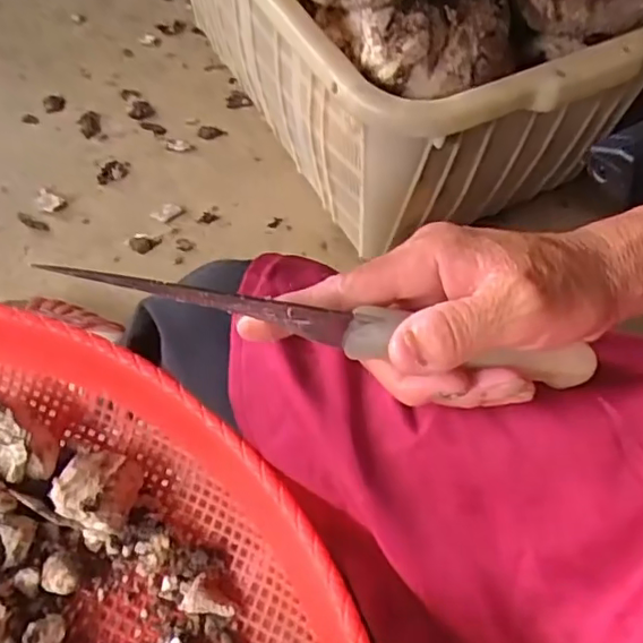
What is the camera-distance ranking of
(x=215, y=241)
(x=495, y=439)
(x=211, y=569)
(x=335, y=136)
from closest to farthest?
(x=495, y=439), (x=211, y=569), (x=335, y=136), (x=215, y=241)

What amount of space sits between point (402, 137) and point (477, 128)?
0.074 m

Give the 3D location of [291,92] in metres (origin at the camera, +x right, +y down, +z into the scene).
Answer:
(-0.033, -0.256, 0.730)

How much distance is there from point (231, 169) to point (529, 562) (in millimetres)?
710

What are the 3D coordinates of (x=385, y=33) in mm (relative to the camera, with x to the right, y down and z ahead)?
(57, -259, 587)

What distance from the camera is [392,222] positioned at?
0.715m

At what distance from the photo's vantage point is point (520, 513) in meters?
0.288

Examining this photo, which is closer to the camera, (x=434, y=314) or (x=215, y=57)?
(x=434, y=314)

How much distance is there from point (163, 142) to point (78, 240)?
0.197 meters

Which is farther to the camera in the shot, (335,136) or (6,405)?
(335,136)

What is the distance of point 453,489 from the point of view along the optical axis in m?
0.288

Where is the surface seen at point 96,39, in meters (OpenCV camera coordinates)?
(-0.352, -0.443, 1.025)

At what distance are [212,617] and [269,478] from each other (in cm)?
8.4

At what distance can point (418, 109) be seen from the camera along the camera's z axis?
0.552m

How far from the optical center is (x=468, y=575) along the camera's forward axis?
11.56 inches

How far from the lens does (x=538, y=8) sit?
0.658 metres

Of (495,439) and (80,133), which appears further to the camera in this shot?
(80,133)

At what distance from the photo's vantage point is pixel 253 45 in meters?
0.783

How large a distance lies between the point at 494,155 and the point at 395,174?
11.4cm

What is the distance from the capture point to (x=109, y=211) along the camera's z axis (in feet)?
2.729

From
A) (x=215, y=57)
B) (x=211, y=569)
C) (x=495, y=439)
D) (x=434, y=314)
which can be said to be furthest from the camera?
(x=215, y=57)

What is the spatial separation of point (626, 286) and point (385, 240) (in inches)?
19.61

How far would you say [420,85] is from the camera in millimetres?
576
